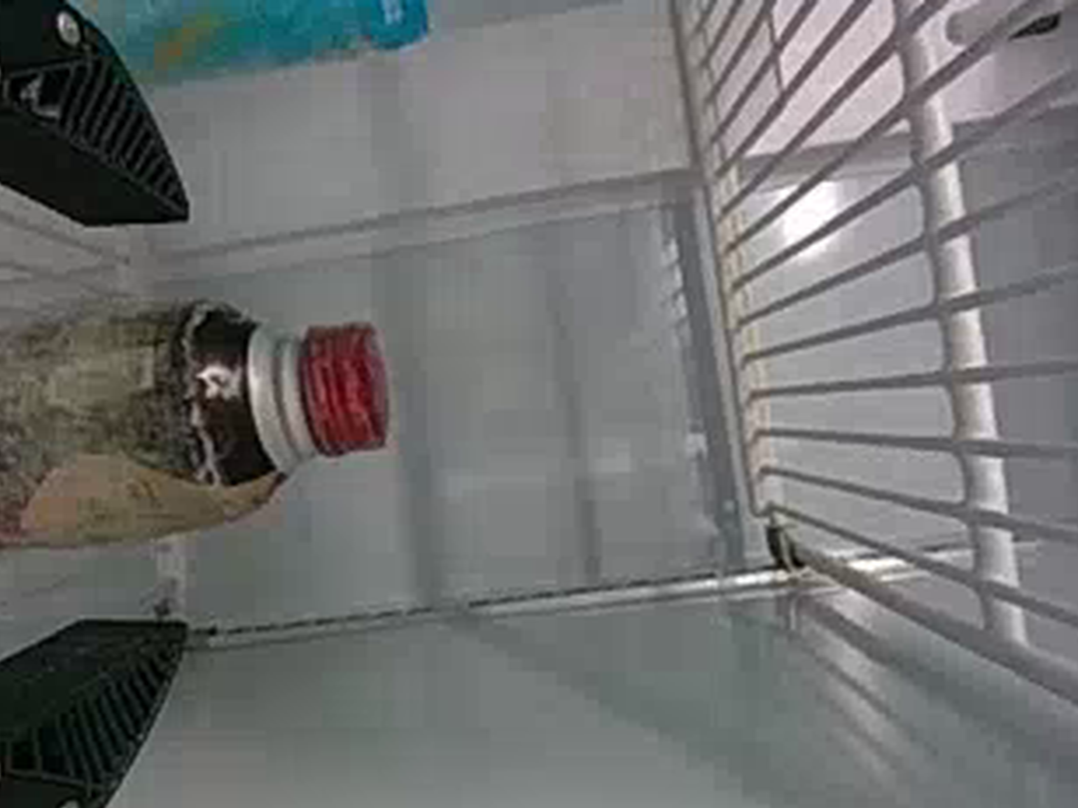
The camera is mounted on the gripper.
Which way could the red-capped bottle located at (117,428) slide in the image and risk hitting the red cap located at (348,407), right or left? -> right
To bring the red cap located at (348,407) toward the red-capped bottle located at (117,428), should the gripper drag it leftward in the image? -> yes
